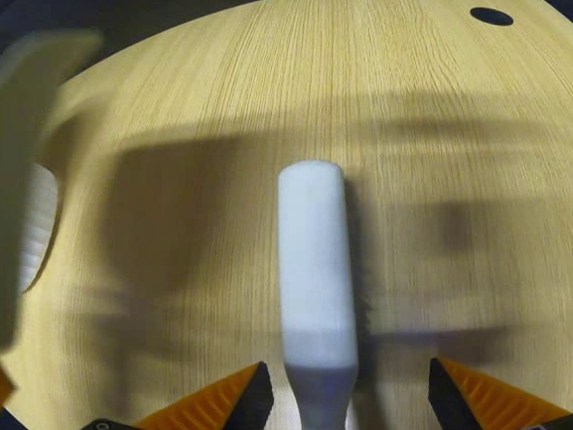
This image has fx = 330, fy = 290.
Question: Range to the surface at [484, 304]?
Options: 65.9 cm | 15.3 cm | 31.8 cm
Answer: 15.3 cm

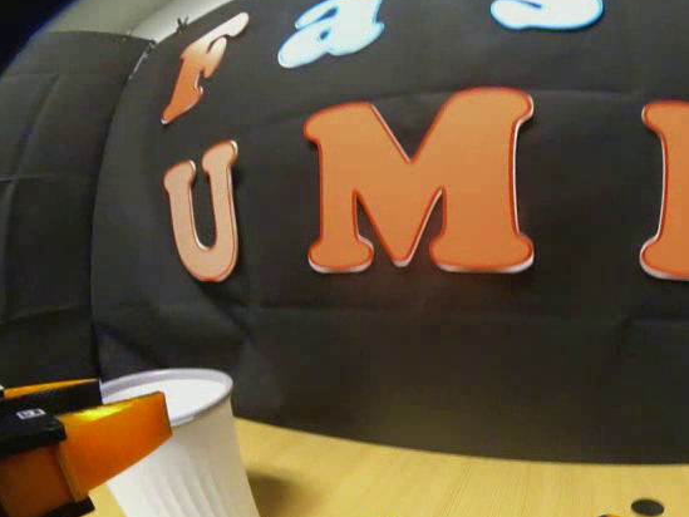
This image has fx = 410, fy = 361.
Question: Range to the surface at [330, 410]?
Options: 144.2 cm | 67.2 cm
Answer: 67.2 cm

